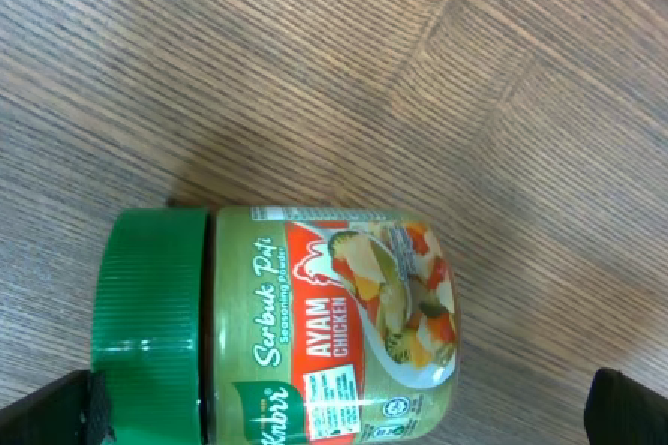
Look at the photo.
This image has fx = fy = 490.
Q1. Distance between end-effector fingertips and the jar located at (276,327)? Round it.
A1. 1 in

